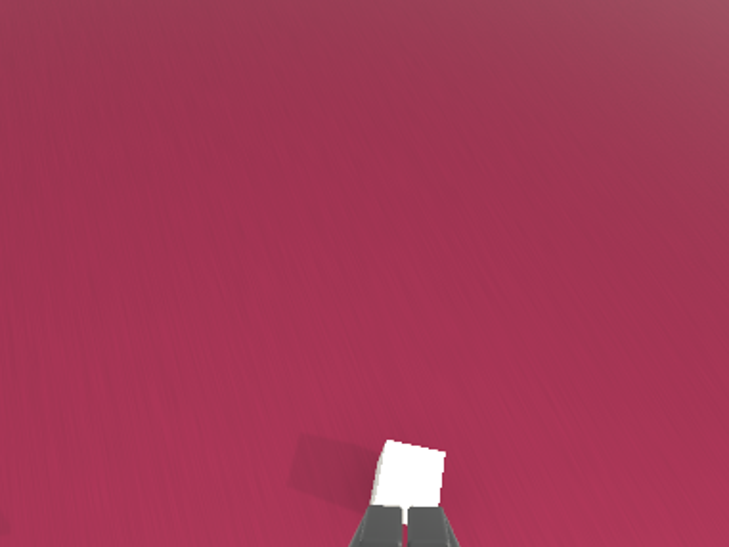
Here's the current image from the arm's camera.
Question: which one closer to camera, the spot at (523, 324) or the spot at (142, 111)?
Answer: Looks like the spot at (523, 324).

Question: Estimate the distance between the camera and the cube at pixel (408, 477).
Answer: Roughly 21.9 cm.

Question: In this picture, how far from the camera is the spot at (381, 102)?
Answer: That's 36.9 cm.

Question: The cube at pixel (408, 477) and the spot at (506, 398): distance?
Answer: Just about 6.7 cm.

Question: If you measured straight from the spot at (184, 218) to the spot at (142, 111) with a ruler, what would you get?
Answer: About 7.2 cm, straight-line.

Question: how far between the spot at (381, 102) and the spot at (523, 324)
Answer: Somewhere around 15.2 cm.

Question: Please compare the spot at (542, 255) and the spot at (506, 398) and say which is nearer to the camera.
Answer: Should be the spot at (506, 398).

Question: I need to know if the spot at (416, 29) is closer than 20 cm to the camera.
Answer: no

